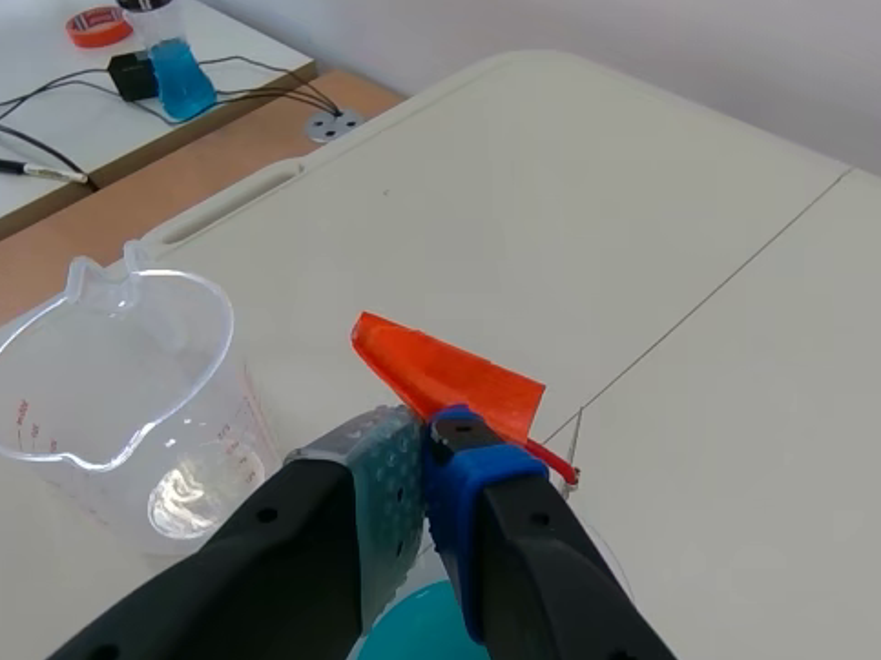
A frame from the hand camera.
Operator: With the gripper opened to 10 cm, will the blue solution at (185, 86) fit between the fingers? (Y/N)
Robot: Y
